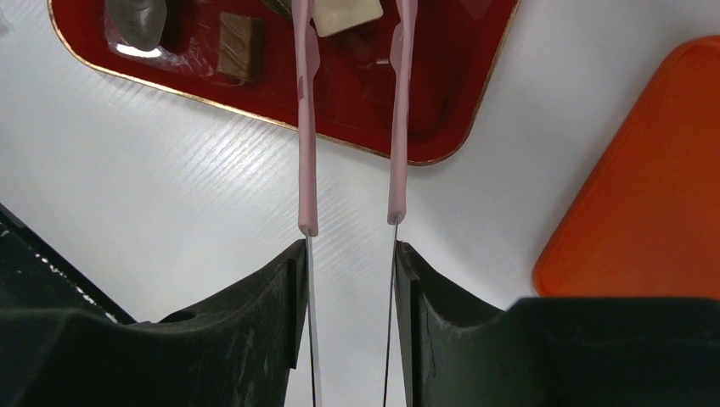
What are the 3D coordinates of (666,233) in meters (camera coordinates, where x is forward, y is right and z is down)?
(0.245, 0.202, 0.021)

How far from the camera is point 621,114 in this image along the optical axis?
0.22 m

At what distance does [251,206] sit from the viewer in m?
0.25

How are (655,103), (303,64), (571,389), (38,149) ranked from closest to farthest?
(571,389) → (303,64) → (655,103) → (38,149)

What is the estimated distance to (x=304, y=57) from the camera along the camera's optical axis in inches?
5.83

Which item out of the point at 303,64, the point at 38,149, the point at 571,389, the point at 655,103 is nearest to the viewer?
the point at 571,389

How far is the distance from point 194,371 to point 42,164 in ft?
0.91

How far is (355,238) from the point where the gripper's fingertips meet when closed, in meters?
0.10

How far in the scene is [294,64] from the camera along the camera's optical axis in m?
0.22

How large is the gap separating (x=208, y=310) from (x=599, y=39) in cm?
24.4

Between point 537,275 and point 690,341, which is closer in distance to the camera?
point 690,341

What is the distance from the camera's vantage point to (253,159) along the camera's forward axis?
239 mm

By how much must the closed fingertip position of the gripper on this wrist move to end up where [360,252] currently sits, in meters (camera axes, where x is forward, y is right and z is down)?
(0.108, 0.001, 0.017)

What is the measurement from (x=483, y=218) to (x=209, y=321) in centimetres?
20.9

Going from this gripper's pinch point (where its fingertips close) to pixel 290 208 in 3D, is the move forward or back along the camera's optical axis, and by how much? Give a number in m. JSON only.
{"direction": "forward", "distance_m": 0.099}

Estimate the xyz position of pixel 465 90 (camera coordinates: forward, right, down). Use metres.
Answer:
(0.215, 0.058, -0.065)

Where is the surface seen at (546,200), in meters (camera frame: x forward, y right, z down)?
(0.242, 0.118, -0.001)

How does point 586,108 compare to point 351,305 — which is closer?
point 586,108

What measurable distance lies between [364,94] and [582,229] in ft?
0.56

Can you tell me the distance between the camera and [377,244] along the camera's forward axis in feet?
0.84

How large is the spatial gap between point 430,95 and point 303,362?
21.9 cm

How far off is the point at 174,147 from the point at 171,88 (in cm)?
4.2

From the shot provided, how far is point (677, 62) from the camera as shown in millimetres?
211

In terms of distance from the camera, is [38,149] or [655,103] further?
[38,149]

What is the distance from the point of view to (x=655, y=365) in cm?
3.0

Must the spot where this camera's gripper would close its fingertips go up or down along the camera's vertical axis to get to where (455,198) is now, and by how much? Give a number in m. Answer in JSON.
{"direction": "up", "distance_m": 0.021}

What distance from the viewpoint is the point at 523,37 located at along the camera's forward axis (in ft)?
0.69
